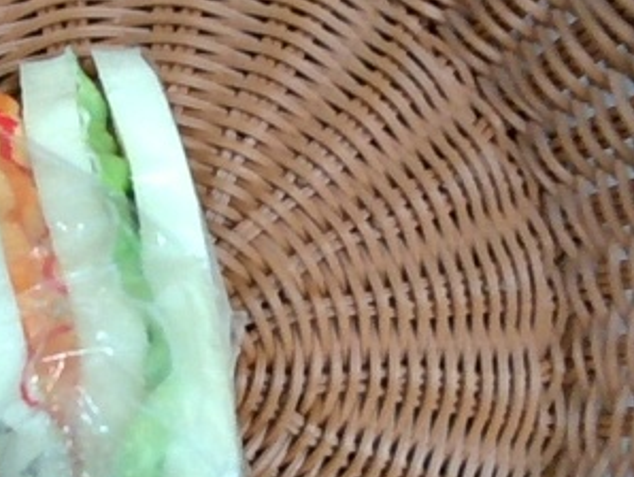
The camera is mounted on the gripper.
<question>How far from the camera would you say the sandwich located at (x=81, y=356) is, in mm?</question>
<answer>about 135 mm</answer>
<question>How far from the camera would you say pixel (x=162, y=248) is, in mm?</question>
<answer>about 154 mm</answer>
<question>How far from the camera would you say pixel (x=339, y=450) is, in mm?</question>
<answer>about 212 mm</answer>
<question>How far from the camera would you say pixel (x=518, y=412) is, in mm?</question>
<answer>about 220 mm</answer>
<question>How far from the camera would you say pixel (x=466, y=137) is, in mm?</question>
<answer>about 217 mm</answer>
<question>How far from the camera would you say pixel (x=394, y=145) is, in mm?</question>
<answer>about 211 mm</answer>
